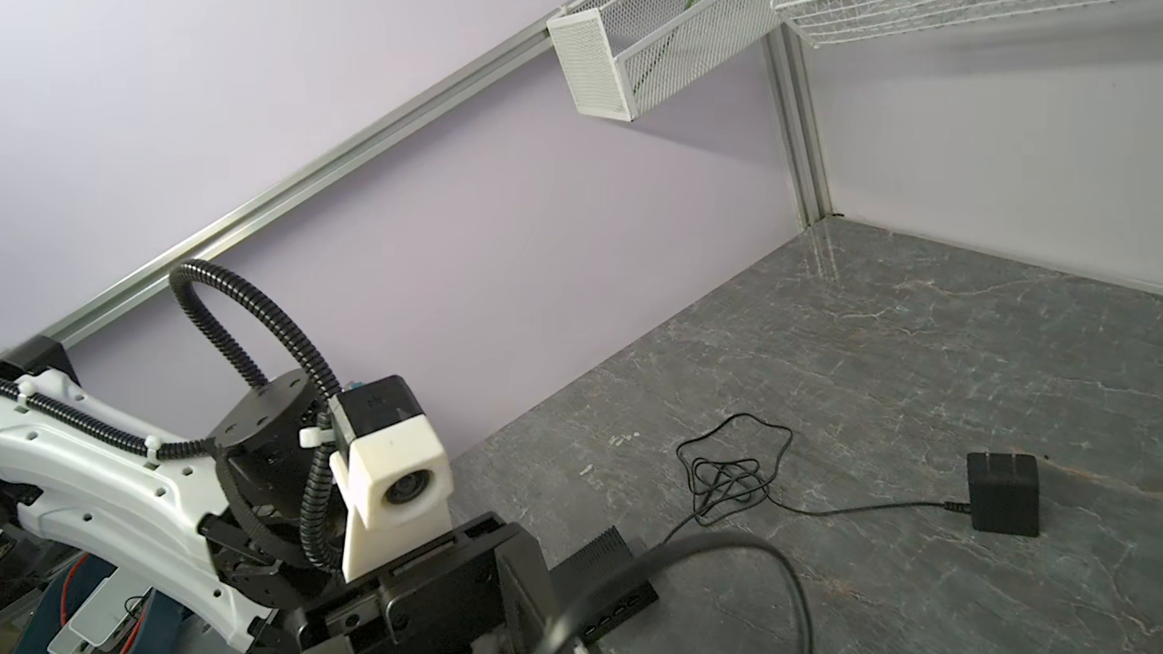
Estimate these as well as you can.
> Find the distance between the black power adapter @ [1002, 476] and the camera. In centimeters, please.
The range from the camera to the black power adapter @ [1002, 476] is 35.0 cm.
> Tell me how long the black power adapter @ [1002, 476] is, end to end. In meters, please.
Based on the photo, the length of the black power adapter @ [1002, 476] is estimated at 0.054 m.
